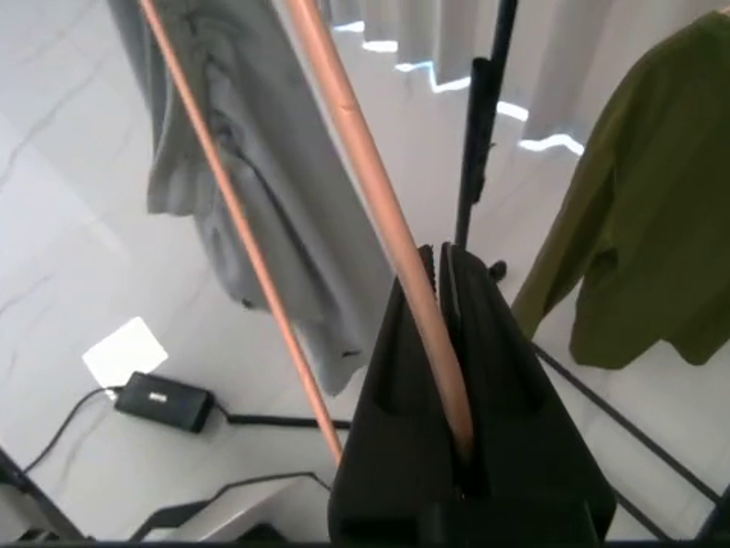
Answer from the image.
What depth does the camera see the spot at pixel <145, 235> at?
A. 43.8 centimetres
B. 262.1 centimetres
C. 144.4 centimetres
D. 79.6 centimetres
C
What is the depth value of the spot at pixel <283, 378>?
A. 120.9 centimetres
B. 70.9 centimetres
A
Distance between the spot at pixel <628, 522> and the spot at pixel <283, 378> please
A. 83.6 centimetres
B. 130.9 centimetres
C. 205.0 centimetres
A
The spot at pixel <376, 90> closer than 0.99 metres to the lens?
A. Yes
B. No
B
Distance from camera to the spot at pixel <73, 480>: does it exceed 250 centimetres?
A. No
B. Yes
A
